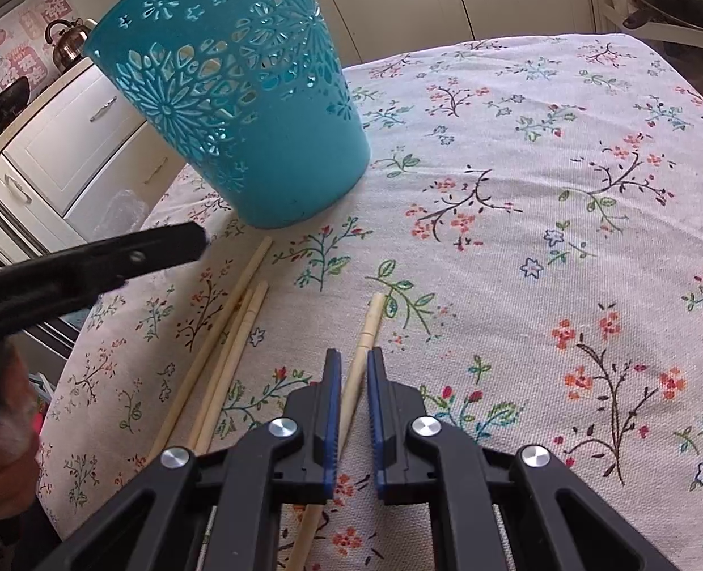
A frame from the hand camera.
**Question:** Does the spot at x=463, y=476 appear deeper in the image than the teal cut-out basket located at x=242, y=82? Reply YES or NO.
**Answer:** NO.

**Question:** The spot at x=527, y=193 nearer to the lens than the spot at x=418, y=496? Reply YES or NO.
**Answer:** NO.

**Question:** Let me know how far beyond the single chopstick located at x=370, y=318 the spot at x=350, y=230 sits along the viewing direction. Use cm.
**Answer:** 3.8 centimeters.

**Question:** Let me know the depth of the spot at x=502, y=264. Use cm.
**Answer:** 13.2 centimeters.

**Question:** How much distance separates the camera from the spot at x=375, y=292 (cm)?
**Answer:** 15.1 centimeters.

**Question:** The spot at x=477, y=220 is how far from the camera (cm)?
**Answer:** 15.0 centimeters.

